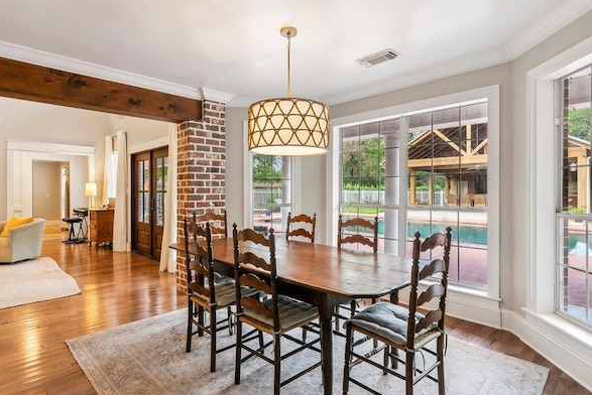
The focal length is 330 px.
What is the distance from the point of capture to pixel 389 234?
13.2 feet

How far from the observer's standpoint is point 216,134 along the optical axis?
420 centimetres

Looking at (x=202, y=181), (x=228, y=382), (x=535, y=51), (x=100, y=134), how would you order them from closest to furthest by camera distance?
(x=228, y=382) < (x=535, y=51) < (x=202, y=181) < (x=100, y=134)

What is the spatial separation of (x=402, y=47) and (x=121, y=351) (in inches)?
135

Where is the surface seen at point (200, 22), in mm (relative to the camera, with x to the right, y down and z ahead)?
(-697, -1272, 2371)

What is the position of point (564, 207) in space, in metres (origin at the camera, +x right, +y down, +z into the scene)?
(2.12, 0.07, 2.65)

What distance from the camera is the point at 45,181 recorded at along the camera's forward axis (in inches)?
429

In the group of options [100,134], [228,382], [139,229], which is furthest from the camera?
[100,134]

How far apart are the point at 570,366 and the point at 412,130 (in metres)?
2.48

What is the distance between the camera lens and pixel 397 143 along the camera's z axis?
12.8ft

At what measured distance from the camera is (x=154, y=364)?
2.43 metres

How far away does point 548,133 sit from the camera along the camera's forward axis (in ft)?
8.85

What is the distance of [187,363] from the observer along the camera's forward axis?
2.45 meters

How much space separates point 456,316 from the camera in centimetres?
338

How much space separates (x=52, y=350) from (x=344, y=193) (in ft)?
11.3

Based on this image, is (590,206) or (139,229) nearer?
(590,206)

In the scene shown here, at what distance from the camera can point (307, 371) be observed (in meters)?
2.04

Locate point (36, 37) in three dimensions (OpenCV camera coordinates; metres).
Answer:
(-2.07, -1.27, 2.57)

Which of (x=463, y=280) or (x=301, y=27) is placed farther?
(x=463, y=280)

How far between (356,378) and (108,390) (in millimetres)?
1636

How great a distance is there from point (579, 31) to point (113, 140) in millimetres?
8573

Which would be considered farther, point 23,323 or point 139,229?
point 139,229

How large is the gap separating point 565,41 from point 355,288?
2.34m
